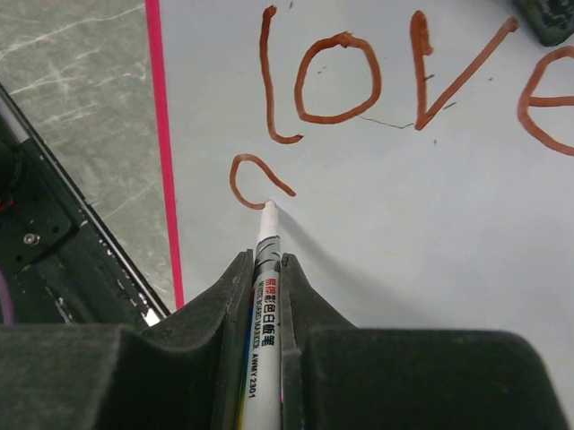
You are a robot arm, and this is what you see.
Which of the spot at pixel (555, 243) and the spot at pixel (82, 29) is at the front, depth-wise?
the spot at pixel (555, 243)
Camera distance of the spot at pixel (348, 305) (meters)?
0.216 metres
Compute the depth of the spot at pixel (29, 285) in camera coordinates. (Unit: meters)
0.340 metres
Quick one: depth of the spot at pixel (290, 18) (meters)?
0.139 metres
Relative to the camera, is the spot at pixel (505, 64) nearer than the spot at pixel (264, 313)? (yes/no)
no
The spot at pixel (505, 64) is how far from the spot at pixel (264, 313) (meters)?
0.117 metres
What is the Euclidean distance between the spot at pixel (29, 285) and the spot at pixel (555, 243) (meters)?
0.389 metres
